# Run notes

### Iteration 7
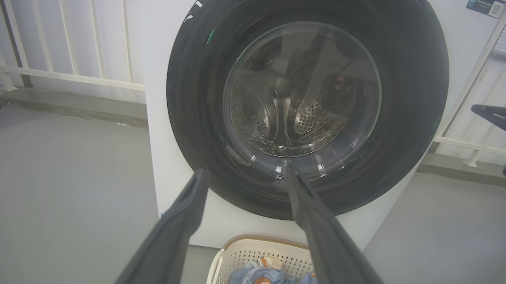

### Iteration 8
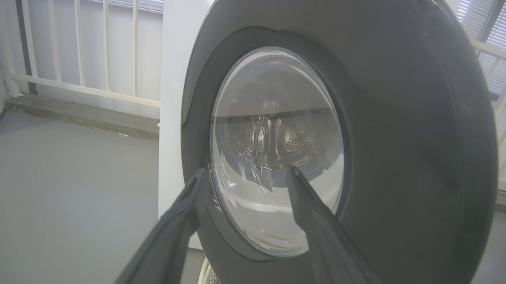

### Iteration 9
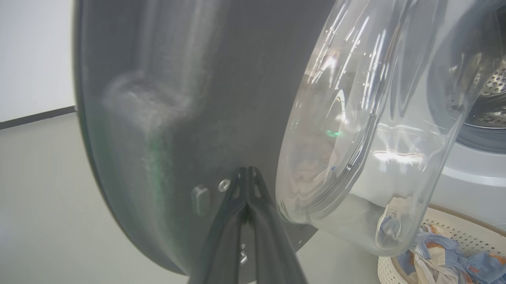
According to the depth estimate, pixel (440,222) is 0.430 m from the camera.
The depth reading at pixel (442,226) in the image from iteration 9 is 0.432 m.
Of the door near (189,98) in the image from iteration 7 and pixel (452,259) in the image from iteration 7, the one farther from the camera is pixel (452,259) in the image from iteration 7.
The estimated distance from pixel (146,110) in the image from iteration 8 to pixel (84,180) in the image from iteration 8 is 0.633 m.
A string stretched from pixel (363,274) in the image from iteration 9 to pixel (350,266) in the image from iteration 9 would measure 0.032 m.
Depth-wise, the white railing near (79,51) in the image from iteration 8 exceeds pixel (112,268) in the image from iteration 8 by 0.618 m.
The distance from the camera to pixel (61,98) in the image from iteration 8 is 1.303 m.
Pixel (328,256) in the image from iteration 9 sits 0.498 m from the camera.
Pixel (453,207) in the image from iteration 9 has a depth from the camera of 0.452 m.
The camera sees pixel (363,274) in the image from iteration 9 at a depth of 0.466 m.
